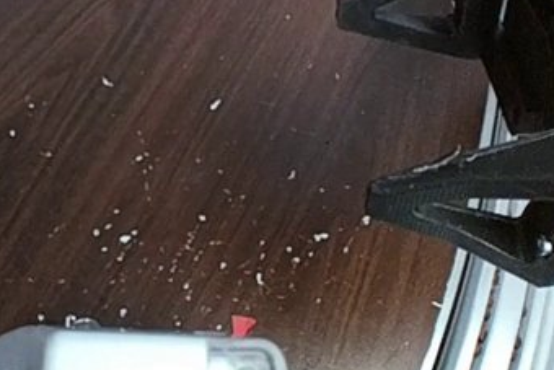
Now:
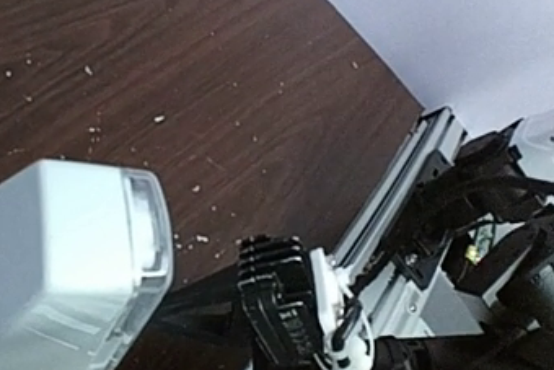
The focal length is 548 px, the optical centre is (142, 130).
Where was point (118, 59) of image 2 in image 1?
[137, 51]
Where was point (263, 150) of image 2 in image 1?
[352, 86]
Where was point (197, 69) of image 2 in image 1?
[237, 18]
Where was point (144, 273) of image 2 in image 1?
moved
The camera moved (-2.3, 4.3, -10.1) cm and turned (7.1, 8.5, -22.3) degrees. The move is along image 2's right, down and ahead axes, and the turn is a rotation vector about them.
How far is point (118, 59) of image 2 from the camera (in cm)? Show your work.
Same point in image 1: (137, 51)
Lens distortion: small
Without the rotation = (137, 51) rotated by (-7.1, -8.5, 22.3) degrees = (75, 106)
Shift in y = 106 − 59 = 47 px
Pixels from centre = 106 − 130 = -24 px
Depth = (focal length × move down − pixels from centre × move ahead) ÷ shift = (548 × 4.3 − (-24) × (-10.1)) ÷ 47 = (2356.4 − 242.4) ÷ 47 = 2114 ÷ 47 = 45.0 cm
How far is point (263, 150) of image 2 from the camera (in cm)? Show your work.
Same point in image 1: (352, 86)
Lens distortion: too large to triangulate
Depth by eye ≈ 47.5 cm
